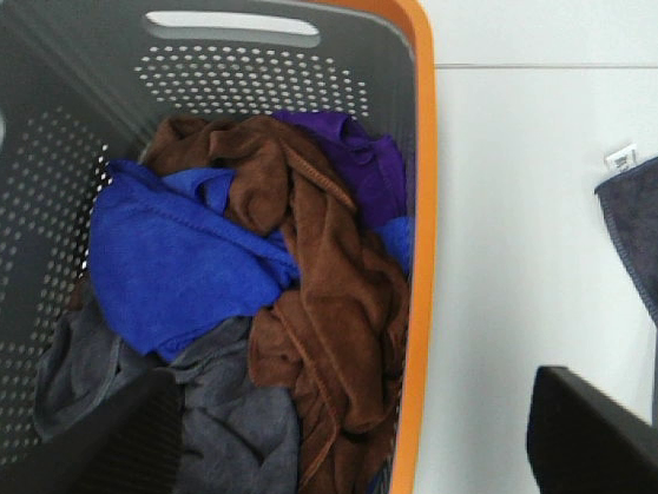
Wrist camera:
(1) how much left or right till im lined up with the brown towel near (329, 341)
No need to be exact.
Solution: Close to 12 mm to the left.
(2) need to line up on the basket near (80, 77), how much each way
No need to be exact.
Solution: Move 183 mm to the left and 45 mm up.
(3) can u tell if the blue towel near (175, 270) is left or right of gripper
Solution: From what I can see, left.
